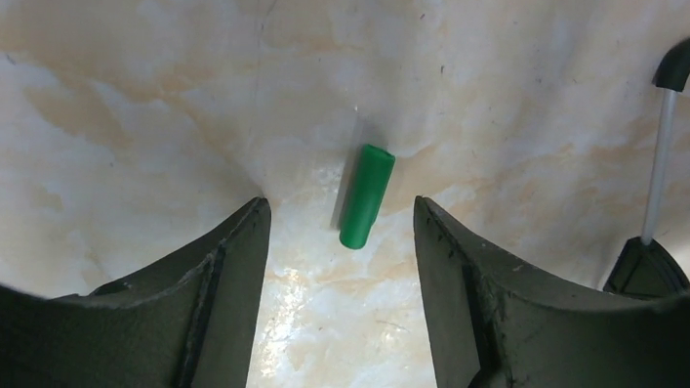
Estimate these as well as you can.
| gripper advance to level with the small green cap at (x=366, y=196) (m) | 0.007 |
